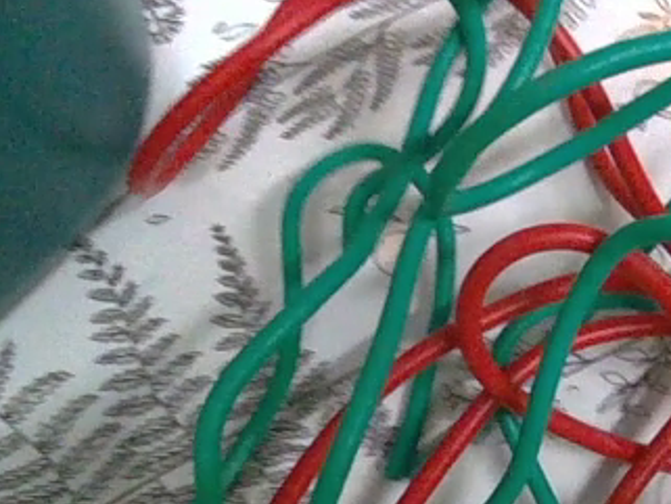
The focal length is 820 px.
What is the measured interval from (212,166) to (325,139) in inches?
0.77

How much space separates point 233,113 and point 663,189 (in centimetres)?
7.4

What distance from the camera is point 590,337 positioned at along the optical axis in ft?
0.375

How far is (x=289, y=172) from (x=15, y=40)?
0.170 feet

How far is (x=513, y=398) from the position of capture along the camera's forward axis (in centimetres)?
10.8

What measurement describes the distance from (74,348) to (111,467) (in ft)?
0.067

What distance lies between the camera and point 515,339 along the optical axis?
116mm

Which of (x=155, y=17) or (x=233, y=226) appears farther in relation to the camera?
(x=155, y=17)

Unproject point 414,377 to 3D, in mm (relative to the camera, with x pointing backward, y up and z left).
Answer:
(-120, -19, -12)

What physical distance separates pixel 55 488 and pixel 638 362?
0.088 meters

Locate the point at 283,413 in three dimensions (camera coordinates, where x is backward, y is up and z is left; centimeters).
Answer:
(-12.2, -2.4, 0.8)

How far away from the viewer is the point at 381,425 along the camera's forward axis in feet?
0.392

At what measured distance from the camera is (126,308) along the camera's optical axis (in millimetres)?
133

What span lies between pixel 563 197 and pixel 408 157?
2.7 centimetres

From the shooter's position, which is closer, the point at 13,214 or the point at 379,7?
the point at 13,214

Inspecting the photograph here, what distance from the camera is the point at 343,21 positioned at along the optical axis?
0.151 m

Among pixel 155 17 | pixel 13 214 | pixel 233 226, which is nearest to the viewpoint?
pixel 13 214

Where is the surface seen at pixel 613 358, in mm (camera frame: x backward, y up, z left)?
(-119, -16, -42)

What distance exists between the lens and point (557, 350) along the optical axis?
97 mm

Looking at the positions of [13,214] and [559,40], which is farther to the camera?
[559,40]

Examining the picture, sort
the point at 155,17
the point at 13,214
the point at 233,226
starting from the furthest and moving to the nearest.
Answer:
the point at 155,17 > the point at 233,226 > the point at 13,214

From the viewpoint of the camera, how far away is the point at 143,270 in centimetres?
13.5

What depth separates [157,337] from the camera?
0.130 m
